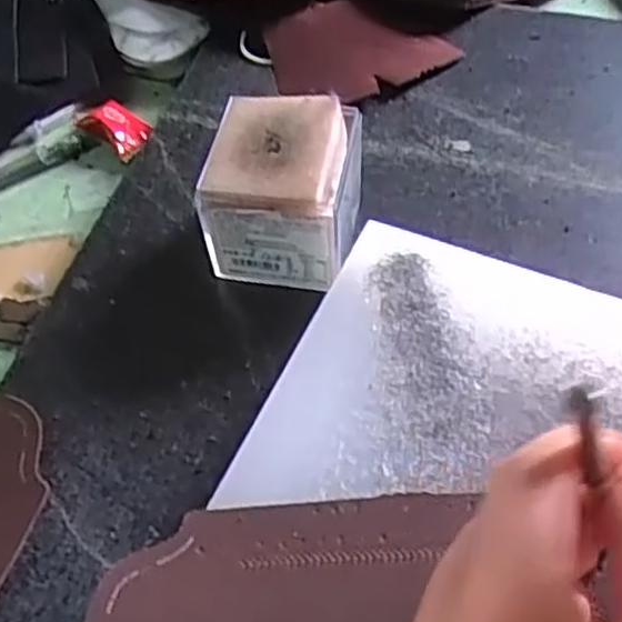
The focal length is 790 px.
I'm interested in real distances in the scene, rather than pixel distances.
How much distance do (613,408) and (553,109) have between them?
7.14 inches

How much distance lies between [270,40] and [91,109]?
10.5cm

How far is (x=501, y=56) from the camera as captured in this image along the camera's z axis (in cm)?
40.3

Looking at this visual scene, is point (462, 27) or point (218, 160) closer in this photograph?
point (218, 160)

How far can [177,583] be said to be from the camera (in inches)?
9.06

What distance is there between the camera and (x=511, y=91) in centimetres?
38.7

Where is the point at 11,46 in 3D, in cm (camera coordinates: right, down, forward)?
(-16.8, -14.9, 43.8)

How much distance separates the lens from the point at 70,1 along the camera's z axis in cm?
44.5

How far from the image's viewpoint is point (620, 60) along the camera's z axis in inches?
15.59

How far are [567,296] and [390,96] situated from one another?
0.508ft

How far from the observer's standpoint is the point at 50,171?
40.6 cm

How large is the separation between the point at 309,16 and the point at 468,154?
0.125 metres

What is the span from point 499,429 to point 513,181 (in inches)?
5.60

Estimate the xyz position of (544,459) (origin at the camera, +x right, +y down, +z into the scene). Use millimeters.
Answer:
(52, 33, 176)

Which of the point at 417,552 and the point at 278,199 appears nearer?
the point at 417,552

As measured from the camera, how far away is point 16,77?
43.3 cm

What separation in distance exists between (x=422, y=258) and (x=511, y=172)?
0.297 ft

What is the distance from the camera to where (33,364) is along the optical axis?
0.315 meters

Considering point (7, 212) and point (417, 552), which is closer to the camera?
point (417, 552)

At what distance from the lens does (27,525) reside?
26.6 centimetres

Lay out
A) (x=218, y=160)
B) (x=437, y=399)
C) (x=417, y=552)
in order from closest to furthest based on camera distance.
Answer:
(x=417, y=552)
(x=437, y=399)
(x=218, y=160)

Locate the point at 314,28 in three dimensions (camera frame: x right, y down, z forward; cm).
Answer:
(0.2, -14.9, 41.2)

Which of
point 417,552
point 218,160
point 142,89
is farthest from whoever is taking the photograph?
point 142,89
